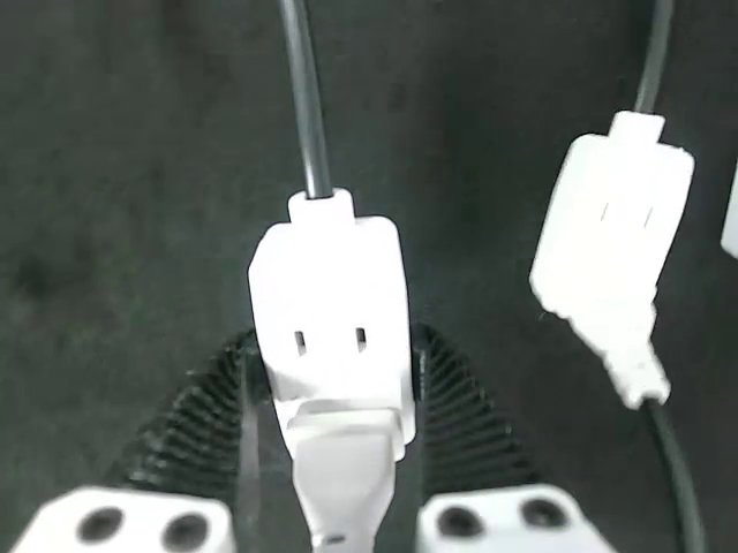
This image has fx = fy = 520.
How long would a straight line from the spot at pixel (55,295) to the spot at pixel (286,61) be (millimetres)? About 111 mm apart.
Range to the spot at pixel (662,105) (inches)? Looks like 5.8 in.
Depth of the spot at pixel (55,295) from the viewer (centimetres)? It's about 17.8 cm away.
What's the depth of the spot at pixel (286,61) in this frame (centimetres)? Approximately 14.7 cm.
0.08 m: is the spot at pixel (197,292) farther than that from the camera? yes
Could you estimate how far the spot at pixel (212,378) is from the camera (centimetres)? I'd say 10.6 cm.
